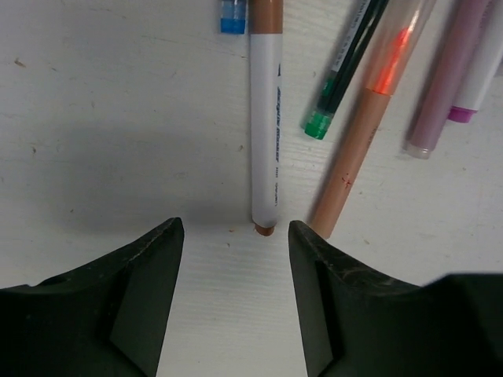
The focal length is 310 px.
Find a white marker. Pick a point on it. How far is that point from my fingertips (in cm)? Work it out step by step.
Where the fingertips would meet: pixel (234, 226), depth ≈ 14.9 cm
White marker: pixel (266, 12), depth ≈ 11.3 cm
Ahead = object depth − fingertip depth = 11.3 − 14.9 = -3.6 cm
Right of the fingertips ≈ 1.3 cm
Down from the fingertips ≈ -8.3 cm
Total distance = √(ahead² + right² + down²) = √((-3.6)² + 1.3² + (-8.3)²) = 9.1 cm
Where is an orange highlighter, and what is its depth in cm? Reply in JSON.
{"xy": [405, 17], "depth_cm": 12.3}
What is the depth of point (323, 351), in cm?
8.3
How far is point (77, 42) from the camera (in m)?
0.117
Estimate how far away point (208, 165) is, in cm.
14.6
